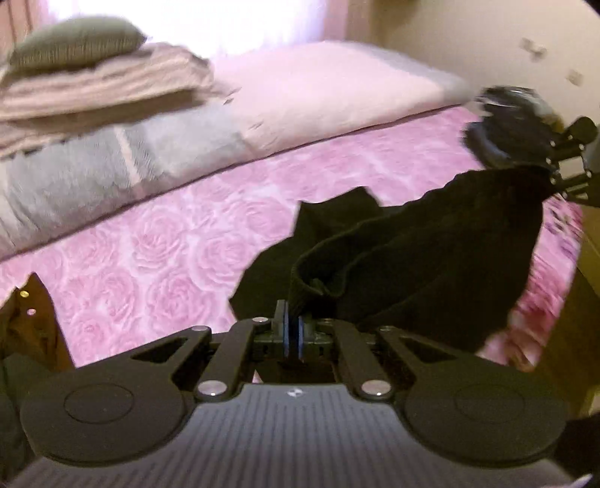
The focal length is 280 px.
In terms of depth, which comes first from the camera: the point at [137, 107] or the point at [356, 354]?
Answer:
The point at [356, 354]
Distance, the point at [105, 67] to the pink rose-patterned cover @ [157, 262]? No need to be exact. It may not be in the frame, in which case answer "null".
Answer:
0.54 m
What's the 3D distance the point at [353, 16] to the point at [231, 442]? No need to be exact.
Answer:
2.49 m
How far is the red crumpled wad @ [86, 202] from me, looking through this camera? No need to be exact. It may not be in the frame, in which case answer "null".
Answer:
null
